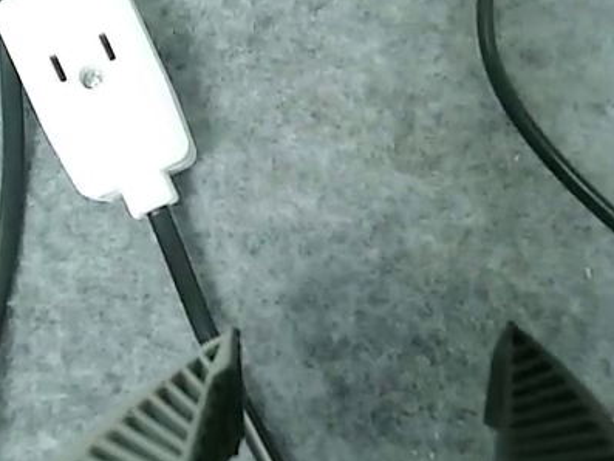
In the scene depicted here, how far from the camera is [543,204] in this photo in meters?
0.168

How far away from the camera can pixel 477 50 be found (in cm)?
17.9

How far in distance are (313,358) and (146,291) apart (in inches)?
1.71

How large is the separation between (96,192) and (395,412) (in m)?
0.084

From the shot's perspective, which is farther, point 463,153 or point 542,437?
point 463,153

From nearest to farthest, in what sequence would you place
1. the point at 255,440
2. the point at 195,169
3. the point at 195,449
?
the point at 195,449 < the point at 255,440 < the point at 195,169

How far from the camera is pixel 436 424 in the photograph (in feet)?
0.516

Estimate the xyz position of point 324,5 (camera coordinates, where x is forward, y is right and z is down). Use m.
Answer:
(0.185, 0.005, -0.059)

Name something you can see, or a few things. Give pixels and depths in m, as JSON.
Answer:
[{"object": "white sockets", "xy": [96, 78], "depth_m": 0.160}]

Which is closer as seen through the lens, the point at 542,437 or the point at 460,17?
the point at 542,437

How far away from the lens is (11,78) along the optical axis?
7.11 inches

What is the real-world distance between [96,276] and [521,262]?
102 mm

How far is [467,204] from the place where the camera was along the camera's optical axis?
16.9 centimetres

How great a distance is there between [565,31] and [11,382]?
16.1cm

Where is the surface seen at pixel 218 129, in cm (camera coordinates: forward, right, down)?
(17.8, -2.2, -2.6)

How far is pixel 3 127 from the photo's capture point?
0.178 meters

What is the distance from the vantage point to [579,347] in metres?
0.159

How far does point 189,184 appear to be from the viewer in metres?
0.175
